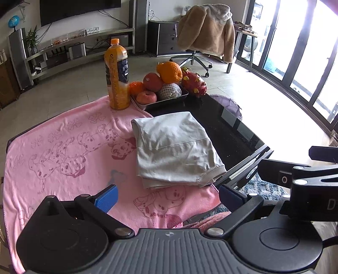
### Which object lies further away from the lens, the pink towel seen at (63, 147) or the black counter seen at (228, 135)?
black counter

### The folded white garment seen at (173, 149) less wide than 9 centimetres?
nope

### What's the distance between the black counter seen at (228, 135) and the orange juice bottle seen at (117, 76)? Give it in cm. Just the number.
48.1

### In the actual world, the dragon fruit seen at (194, 83) is how far from the pink towel seen at (63, 147)? Give it in cm. Just the number.
61.8

